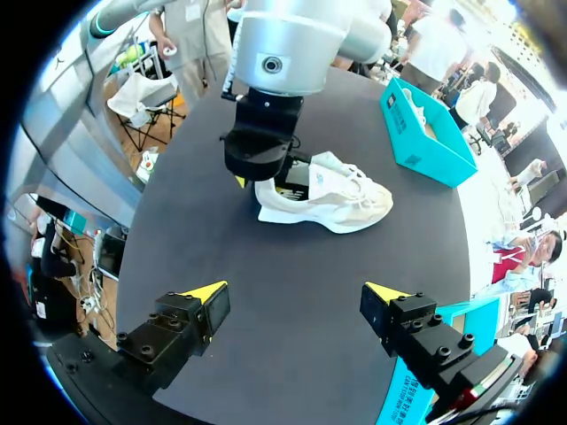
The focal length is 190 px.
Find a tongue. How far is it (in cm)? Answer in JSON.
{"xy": [325, 181], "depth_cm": 30.6}
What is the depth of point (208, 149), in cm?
40.1
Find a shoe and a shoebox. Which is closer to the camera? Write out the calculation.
Shoe: pixel (345, 201), depth ≈ 30.6 cm
Shoebox: pixel (436, 150), depth ≈ 38.5 cm
Depths: 30.6 < 38.5
Answer: shoe
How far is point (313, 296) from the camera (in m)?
0.323
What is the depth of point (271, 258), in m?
0.336
